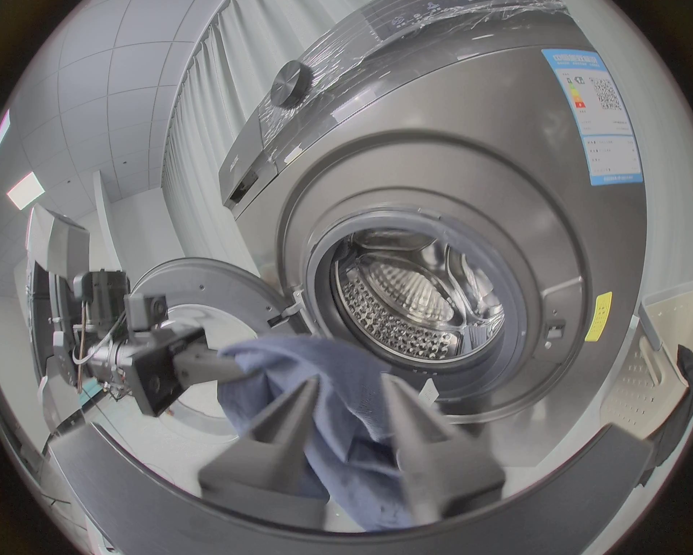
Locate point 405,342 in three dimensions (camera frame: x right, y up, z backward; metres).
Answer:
(0.149, -0.164, -0.446)

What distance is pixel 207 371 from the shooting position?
122mm

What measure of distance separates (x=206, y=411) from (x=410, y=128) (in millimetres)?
642

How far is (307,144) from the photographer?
0.18m

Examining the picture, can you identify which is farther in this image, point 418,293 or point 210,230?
point 210,230

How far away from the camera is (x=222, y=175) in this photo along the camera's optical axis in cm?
32.2

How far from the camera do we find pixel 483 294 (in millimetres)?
420

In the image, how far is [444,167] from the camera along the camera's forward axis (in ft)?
0.43

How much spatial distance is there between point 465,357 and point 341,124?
15.19 inches

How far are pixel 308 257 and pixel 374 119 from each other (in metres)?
0.20

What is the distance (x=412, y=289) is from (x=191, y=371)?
1.684 ft

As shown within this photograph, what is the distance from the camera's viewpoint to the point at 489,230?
136 millimetres

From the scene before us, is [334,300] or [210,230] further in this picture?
[210,230]

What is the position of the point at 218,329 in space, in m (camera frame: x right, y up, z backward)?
(-0.242, -0.099, -0.308)

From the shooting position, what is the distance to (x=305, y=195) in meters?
0.23

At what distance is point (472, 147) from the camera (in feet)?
0.36

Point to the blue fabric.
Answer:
(341, 382)

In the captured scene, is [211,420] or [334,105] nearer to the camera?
[334,105]
